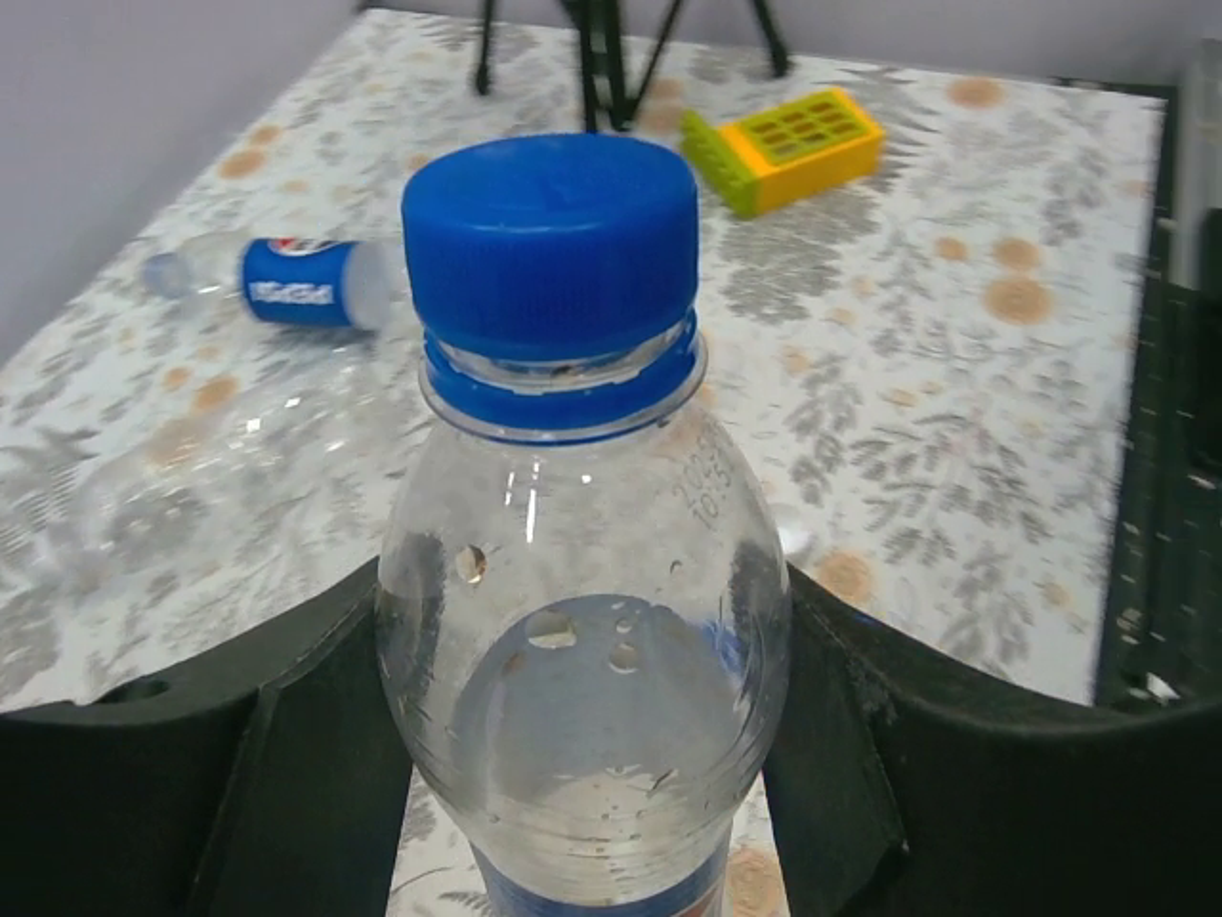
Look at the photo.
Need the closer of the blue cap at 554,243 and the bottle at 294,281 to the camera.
blue cap
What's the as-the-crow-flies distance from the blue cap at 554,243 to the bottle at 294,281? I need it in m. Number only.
0.448
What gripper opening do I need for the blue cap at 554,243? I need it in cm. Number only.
2.8
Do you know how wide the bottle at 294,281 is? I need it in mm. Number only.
51
